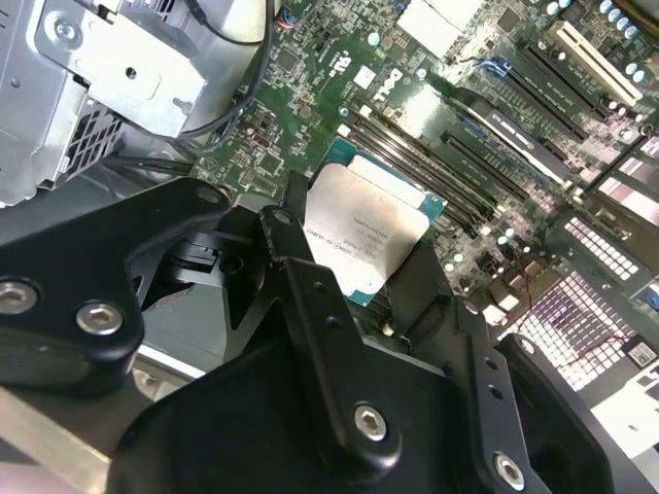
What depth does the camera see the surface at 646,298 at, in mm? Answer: approx. 265 millimeters
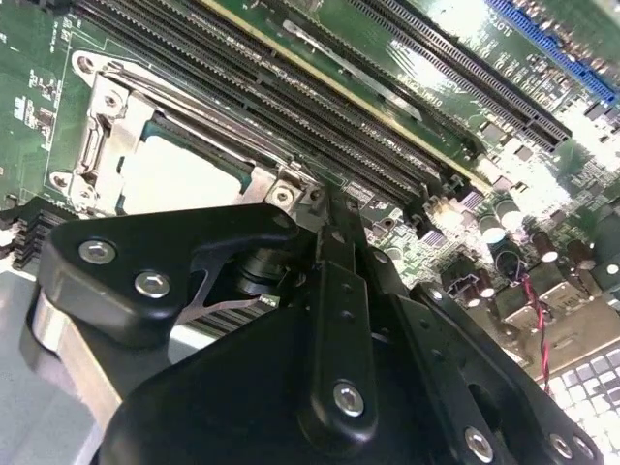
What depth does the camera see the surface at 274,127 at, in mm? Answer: approx. 139 millimeters
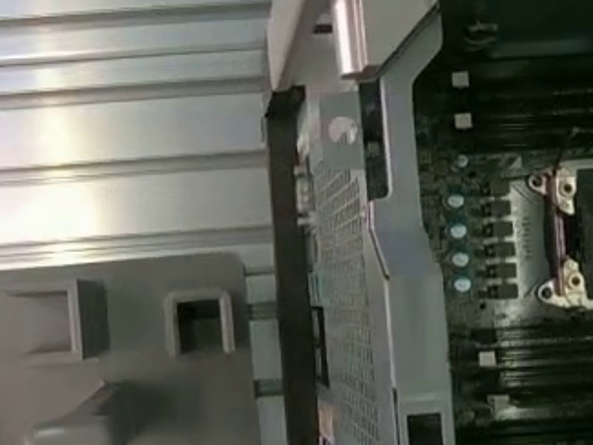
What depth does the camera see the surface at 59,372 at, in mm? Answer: approx. 349 millimeters
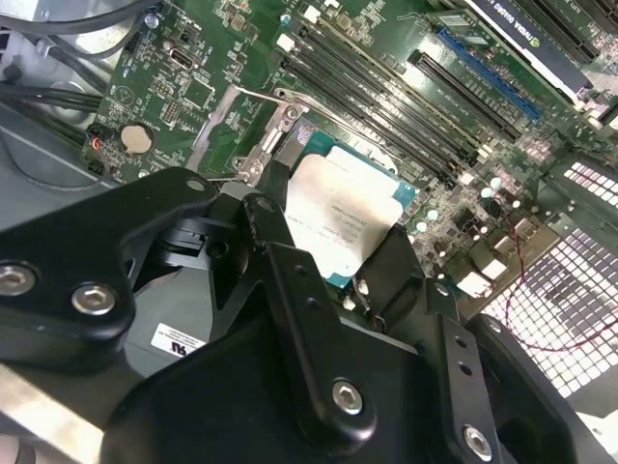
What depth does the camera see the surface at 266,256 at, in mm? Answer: approx. 88 millimeters
